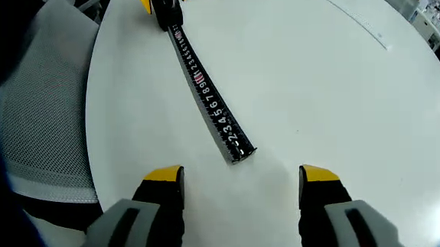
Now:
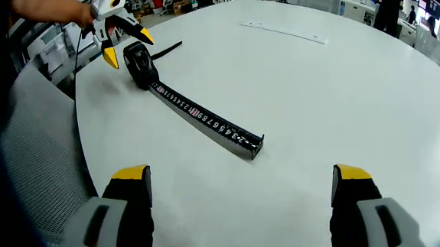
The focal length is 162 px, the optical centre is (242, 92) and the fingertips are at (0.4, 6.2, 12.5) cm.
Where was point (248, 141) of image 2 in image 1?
[239, 143]
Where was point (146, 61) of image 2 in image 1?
[169, 1]
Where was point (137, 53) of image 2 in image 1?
out of view
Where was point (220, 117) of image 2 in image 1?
[221, 97]
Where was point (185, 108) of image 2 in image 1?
[192, 69]
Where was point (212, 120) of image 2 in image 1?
[212, 96]
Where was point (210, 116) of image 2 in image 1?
[212, 91]
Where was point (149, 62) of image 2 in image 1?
[173, 2]
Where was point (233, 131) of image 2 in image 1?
[227, 122]
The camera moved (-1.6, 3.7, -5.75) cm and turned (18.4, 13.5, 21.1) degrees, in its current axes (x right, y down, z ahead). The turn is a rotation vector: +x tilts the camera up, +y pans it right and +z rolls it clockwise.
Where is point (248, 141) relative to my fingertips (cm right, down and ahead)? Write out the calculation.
Match in image 1: (239, 143)
Lens distortion: small
Without the rotation = (239, 143) rotated by (-18.4, -13.5, -21.1) degrees = (230, 215)
Disparity in y = 215 - 141 = 74 px
Pixels from centre = 215 - 92 = 123 px
Depth = (focal length * move down - pixels from centre * move ahead) / disparity = (162 * 3.7 - 123 * (-5.75)) / 74 = (599.4 - (-707.25)) / 74 = 1306.65 / 74 = 17.7 cm
Right of the camera: about 0.7 cm
Down from the camera: about 5.6 cm
Offset = (right, down, depth) - fingertips = (0.7, 5.6, 17.7) - (0.4, 6.2, 12.5) = (0.3, -0.6, 5.2) cm
Would the fingertips close on that exact spot? no
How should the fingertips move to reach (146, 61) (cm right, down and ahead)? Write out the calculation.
Match in image 1: (169, 1)
Lens distortion: large, but it has little effect on this depth
Without the rotation = (169, 1) rotated by (-18.4, -13.5, -21.1) degrees = (106, 91)
Disparity in x = 106 - 146 = -40 px
Pixels from centre = 106 - 242 = -136 px
Depth = (focal length * move right - pixels from centre * move ahead) / disparity = (162 * (-1.6) - (-136) * (-5.75)) / (-40) = (-259.2 - 782) / (-40) = -1041.2 / (-40) = 26.0 cm
Right of the camera: about -17.9 cm
Down from the camera: about -5.7 cm
Offset = (right, down, depth) - fingertips = (-17.9, -5.7, 26.0) - (0.4, 6.2, 12.5) = (-18.3, -11.9, 13.5) cm
Would the fingertips close on that exact spot? no
